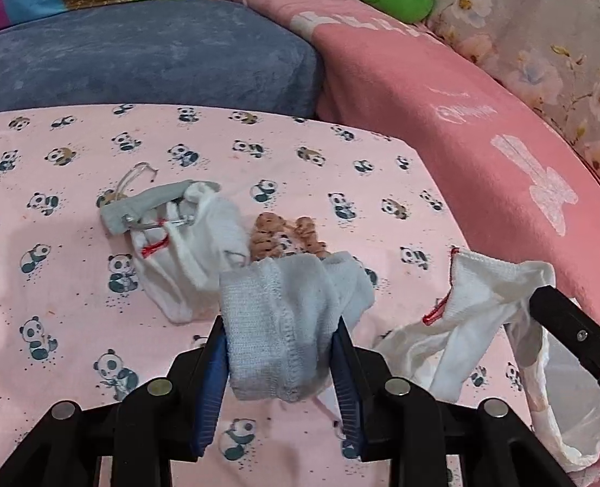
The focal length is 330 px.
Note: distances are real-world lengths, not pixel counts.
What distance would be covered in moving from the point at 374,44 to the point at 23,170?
67.6 cm

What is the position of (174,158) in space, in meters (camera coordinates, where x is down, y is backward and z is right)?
(-0.087, -0.315, -0.127)

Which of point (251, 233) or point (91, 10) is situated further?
point (91, 10)

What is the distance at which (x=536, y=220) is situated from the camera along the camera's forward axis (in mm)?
423

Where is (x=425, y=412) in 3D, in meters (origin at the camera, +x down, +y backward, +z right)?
(0.039, -0.066, 0.029)

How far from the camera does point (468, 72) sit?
78.0 cm

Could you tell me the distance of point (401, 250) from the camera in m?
0.338

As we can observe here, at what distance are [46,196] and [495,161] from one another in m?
0.600

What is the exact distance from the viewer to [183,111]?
36.6 centimetres

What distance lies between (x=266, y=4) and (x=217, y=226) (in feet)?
2.432

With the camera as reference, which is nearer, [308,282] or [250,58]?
[308,282]

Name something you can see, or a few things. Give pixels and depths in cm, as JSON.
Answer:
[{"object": "pale blue sock", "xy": [282, 318], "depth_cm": 10.9}, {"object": "panda-print sheet", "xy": [2, 318], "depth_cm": 17.5}, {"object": "brown scrunchie", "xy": [285, 237], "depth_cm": 28.4}, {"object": "grey mask", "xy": [144, 210], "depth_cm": 21.7}]

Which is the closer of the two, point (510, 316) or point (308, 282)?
point (308, 282)

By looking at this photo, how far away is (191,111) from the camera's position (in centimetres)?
37.1

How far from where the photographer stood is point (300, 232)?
0.291m

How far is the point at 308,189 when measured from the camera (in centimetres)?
34.6

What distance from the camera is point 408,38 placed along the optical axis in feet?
2.477

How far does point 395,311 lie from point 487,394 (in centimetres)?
13.3
